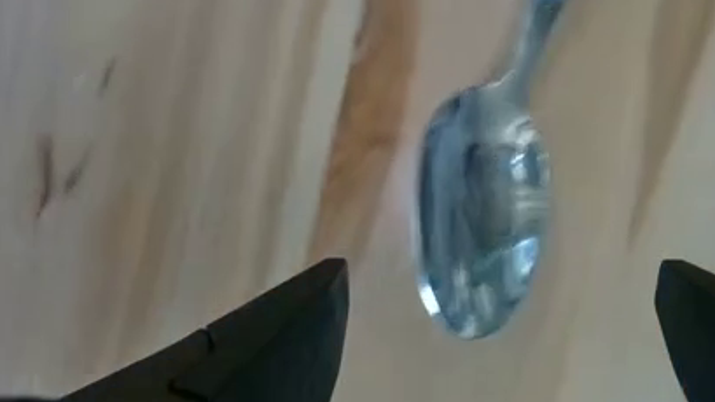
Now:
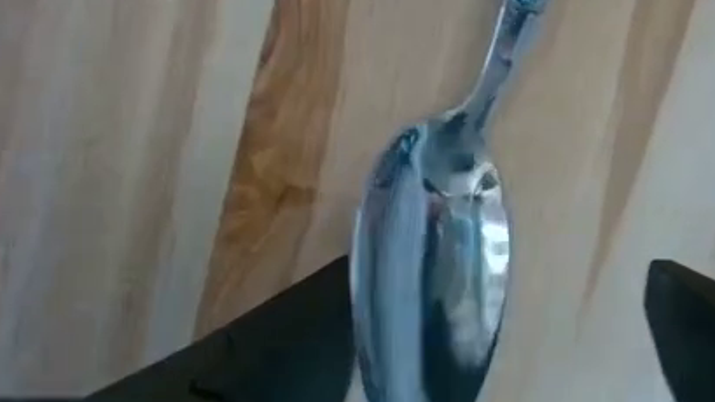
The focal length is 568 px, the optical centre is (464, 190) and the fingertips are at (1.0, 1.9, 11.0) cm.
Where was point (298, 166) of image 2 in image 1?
[384, 118]
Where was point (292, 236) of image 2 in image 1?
[380, 170]
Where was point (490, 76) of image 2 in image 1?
[523, 57]
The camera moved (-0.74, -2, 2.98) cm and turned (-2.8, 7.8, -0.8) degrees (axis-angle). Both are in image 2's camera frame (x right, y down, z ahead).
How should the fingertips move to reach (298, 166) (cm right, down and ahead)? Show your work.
Same point in image 1: (384, 118)
Lens distortion: small
With the camera's turn undone = (384, 118) rotated by (2.8, -7.8, 0.8) degrees = (303, 85)
Parallax in y = 85 - 166 = -81 px
Pixels from centre = 85 - 190 = -105 px
Depth = (focal length * move down - pixels from centre * move ahead) / parallax = (568 * (-2) - (-105) * 2.98) / (-81) = (-1136 - (-312.9)) / (-81) = -823.1 / (-81) = 10.2 cm
Right of the camera = (x - centre x) * depth / focal length = (298 - 464) * 10.2 / 568 = -3.0 cm
Down from the camera = (y - centre y) * depth / focal length = (166 - 190) * 10.2 / 568 = -0.4 cm
From the fingertips = (right, down, depth) - fingertips = (-3.0, -0.4, 10.2) - (1.0, 1.9, 11.0) = (-4.0, -2.3, -0.8) cm
Between the fingers? no
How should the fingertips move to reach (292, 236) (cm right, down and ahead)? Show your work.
Same point in image 1: (380, 170)
Lens distortion: small
With the camera's turn undone = (380, 170) rotated by (2.8, -7.8, 0.8) degrees = (299, 139)
Parallax in y = 139 - 236 = -97 px
Pixels from centre = 139 - 190 = -51 px
Depth = (focal length * move down - pixels from centre * move ahead) / parallax = (568 * (-2) - (-51) * 2.98) / (-97) = (-1136 - (-151.98)) / (-97) = -984.02 / (-97) = 10.1 cm
Right of the camera = (x - centre x) * depth / focal length = (292 - 464) * 10.1 / 568 = -3.1 cm
Down from the camera = (y - centre y) * depth / focal length = (236 - 190) * 10.1 / 568 = 0.8 cm
From the fingertips = (right, down, depth) - fingertips = (-3.1, 0.8, 10.1) - (1.0, 1.9, 11.0) = (-4.1, -1.1, -0.9) cm
Between the fingers? maybe
